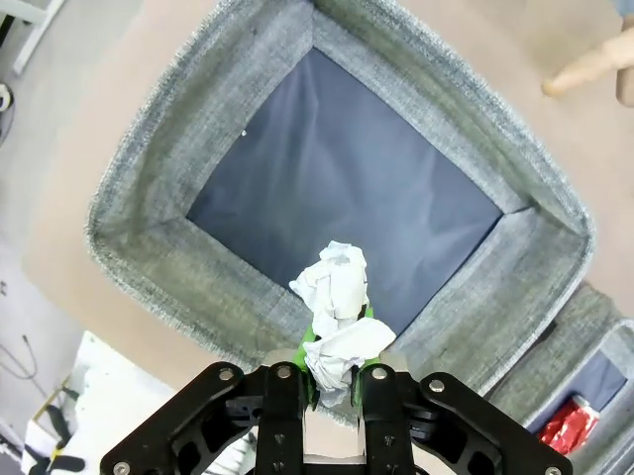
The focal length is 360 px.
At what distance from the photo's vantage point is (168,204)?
10.09 inches

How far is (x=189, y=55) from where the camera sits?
0.166 meters

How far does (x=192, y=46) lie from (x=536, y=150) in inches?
8.11

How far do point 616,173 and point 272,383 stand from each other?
1.258 feet

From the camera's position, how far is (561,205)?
210 mm

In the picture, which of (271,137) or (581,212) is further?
(271,137)

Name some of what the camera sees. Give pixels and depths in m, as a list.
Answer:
- crumpled white paper ball (337,298): 0.127 m

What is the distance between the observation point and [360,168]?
0.864 ft

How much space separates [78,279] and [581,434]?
0.570m

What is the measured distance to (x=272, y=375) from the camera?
0.105 m

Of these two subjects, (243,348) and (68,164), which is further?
(68,164)

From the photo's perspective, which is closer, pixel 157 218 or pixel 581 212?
pixel 581 212

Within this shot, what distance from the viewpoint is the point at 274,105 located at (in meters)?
0.248

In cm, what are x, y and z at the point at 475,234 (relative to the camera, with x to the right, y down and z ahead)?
(12.6, -0.7, 27.9)

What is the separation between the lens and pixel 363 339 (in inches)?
4.69

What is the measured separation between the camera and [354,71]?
0.242m

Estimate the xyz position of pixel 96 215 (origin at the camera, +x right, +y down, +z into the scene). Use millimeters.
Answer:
(-134, -16, 184)

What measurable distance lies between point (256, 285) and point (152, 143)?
13.7 centimetres
